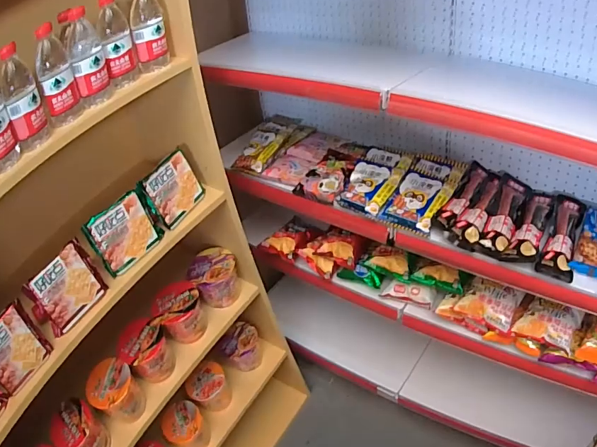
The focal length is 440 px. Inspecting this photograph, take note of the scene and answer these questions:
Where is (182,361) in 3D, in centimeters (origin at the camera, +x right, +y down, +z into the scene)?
(-33.1, 35.3, 110.2)

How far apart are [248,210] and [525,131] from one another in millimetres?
1389

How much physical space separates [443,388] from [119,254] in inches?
43.48

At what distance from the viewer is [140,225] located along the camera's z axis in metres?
0.87

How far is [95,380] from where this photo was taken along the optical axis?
1008mm

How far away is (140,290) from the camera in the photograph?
138.4cm

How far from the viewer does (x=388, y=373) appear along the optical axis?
1.49 meters

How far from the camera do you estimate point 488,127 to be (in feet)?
2.15

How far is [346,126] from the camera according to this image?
1.34m

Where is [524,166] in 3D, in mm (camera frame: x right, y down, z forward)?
(563, -150, 985)

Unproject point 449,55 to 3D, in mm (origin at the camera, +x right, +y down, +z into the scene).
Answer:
(346, -418, 966)

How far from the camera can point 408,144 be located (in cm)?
119.8

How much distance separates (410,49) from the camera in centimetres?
102.5

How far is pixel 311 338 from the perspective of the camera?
166.3 cm
